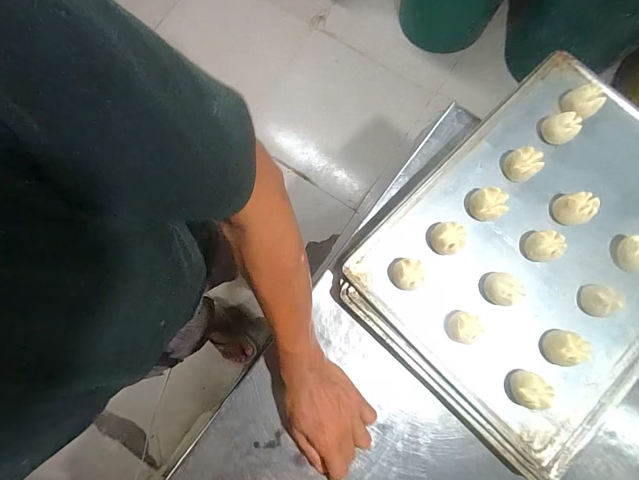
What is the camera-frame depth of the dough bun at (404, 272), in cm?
41.7
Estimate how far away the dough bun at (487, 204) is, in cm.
43.1
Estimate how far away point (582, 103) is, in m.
0.430
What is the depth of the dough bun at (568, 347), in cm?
39.7
